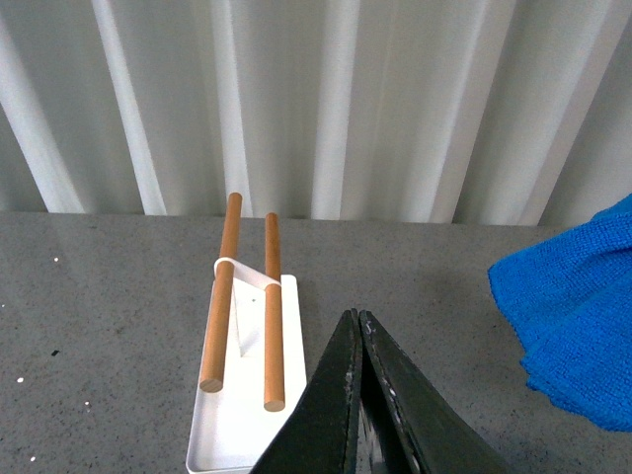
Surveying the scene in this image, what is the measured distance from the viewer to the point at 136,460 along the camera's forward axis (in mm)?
334

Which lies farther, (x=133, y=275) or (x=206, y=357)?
(x=133, y=275)

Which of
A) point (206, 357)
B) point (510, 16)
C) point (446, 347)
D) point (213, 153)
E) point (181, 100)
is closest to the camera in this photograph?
point (206, 357)

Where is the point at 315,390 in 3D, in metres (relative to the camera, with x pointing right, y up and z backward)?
(0.000, -0.026, -0.070)

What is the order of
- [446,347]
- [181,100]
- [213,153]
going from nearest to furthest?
[446,347] < [181,100] < [213,153]

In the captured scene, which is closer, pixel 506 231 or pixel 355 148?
pixel 355 148

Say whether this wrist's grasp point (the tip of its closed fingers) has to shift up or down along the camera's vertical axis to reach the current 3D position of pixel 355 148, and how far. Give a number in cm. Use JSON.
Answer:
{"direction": "up", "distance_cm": 16.5}

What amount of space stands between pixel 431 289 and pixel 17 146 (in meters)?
0.675

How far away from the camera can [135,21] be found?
0.479m

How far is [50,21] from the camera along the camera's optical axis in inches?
20.08

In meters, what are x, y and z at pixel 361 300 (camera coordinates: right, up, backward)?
(0.060, -0.075, -0.517)

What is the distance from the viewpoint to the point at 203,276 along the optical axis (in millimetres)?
540

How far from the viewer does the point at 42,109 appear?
1.792ft

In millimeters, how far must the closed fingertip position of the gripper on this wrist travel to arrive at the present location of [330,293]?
426

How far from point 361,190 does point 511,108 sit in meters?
0.257

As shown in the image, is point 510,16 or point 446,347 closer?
point 446,347

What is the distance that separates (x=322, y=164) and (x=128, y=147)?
29.6cm

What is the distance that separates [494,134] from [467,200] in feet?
0.412

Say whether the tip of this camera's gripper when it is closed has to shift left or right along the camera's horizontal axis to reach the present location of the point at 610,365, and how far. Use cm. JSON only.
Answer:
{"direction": "right", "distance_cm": 12.2}

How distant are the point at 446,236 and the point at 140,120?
0.501 m

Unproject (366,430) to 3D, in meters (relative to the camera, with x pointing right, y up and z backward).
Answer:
(0.011, -0.040, -0.085)

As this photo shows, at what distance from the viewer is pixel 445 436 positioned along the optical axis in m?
0.061

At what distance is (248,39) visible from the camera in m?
0.492

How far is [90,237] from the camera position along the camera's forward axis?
60.1cm

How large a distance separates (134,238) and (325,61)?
0.385 meters

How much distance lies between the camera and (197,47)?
21.40 inches

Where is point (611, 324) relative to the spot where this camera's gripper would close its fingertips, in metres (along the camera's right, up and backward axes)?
(0.125, -0.016, -0.076)
